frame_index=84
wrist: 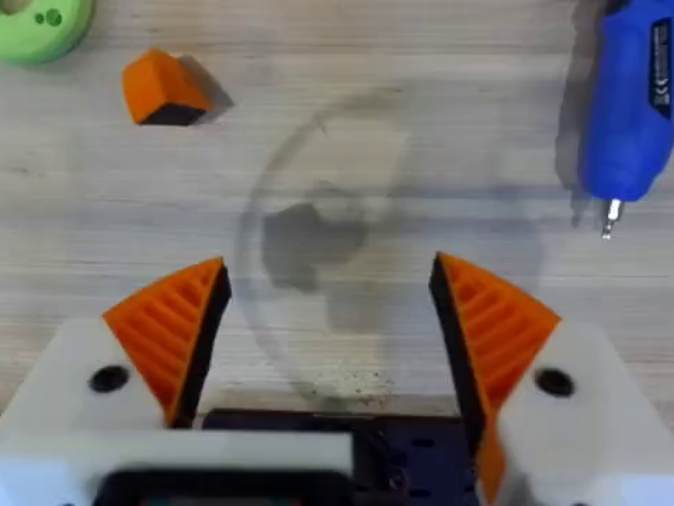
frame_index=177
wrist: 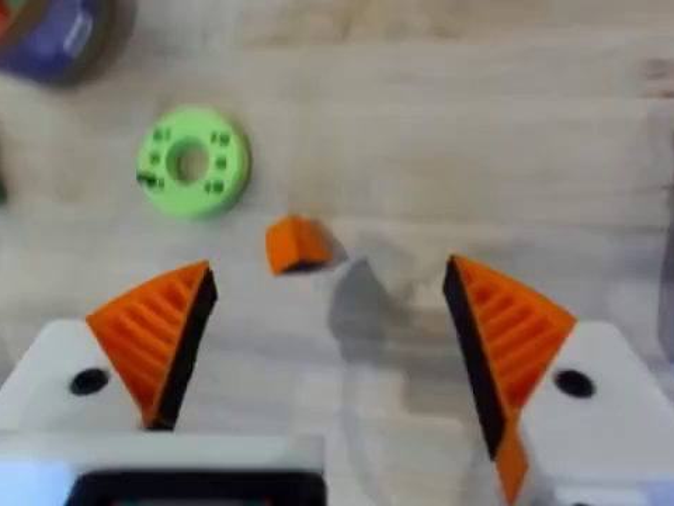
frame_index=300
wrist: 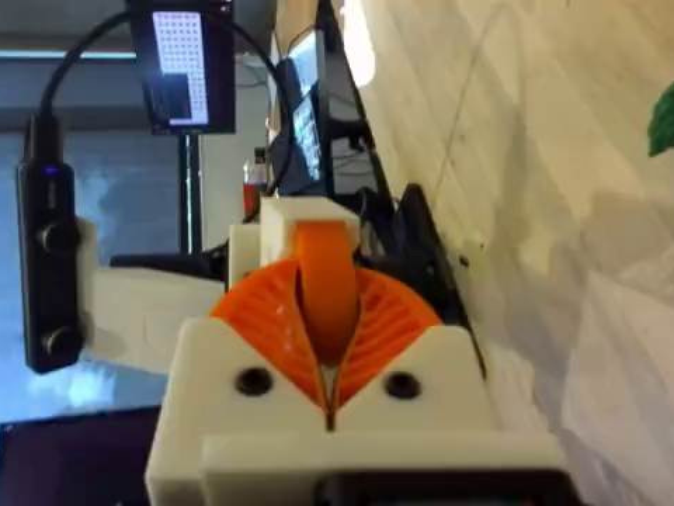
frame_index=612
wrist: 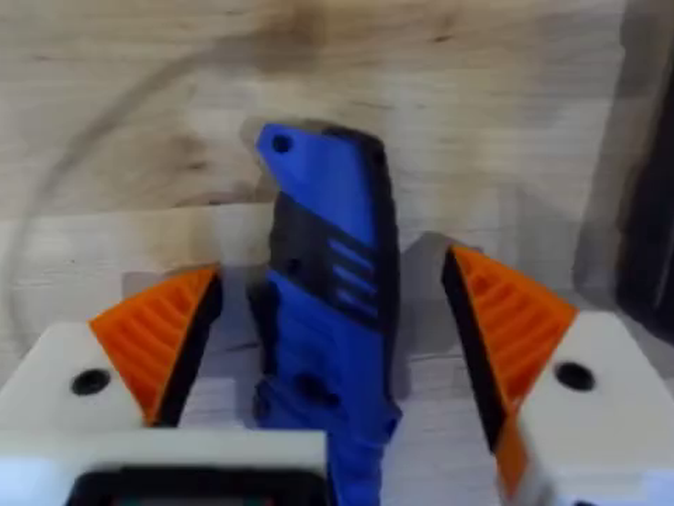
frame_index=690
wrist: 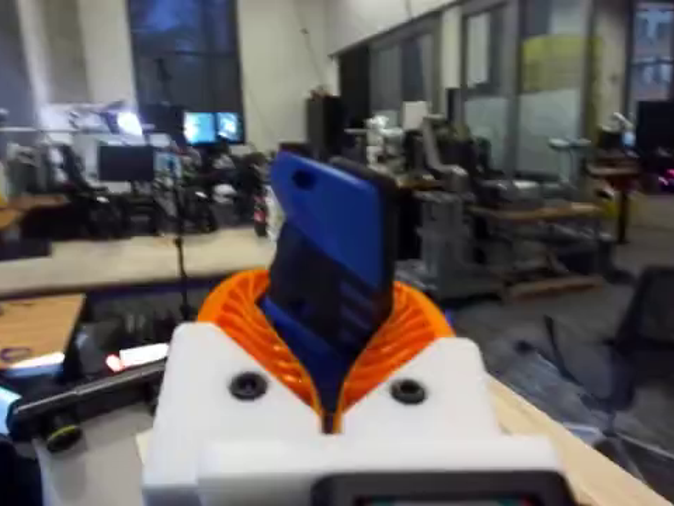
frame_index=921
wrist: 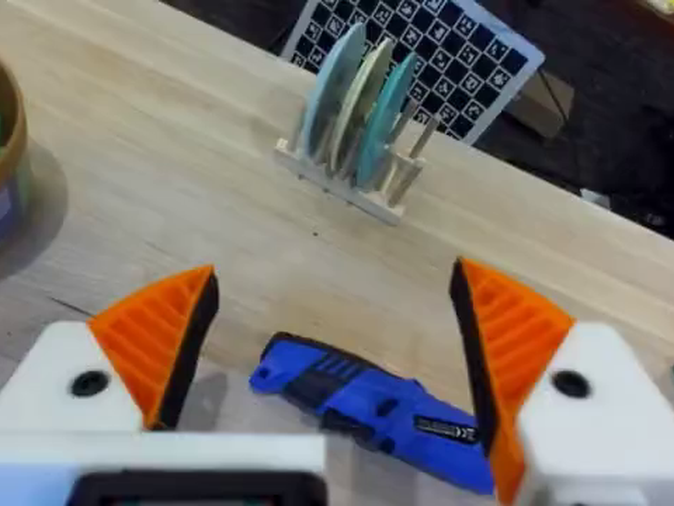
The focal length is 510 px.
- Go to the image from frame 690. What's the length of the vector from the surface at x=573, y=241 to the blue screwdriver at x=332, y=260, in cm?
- 455.7 centimetres
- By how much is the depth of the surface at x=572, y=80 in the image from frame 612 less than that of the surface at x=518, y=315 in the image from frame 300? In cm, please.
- 14.7 centimetres
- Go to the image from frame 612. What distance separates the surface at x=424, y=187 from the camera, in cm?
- 21.1 centimetres
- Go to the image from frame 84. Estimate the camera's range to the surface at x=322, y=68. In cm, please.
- 31.9 centimetres
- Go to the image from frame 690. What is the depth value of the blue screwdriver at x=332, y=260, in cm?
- 16.6 centimetres
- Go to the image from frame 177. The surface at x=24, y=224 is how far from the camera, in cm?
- 44.5 centimetres
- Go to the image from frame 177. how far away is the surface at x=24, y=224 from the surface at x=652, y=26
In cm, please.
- 51.4 centimetres
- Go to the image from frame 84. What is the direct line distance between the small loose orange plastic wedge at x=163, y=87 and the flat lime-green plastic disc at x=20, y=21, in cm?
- 11.7 centimetres
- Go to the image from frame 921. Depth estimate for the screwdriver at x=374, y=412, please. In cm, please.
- 33.1 centimetres
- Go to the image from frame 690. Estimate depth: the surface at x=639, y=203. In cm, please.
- 508.2 centimetres
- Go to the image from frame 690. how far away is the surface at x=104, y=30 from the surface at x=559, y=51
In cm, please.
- 473.0 centimetres
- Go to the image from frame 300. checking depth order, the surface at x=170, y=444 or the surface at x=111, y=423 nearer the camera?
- The surface at x=170, y=444
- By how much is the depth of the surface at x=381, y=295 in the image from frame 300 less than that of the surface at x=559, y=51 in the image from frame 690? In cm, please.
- 454.7 centimetres
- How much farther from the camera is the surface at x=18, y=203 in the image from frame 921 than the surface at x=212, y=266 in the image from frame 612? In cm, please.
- 10.9 centimetres
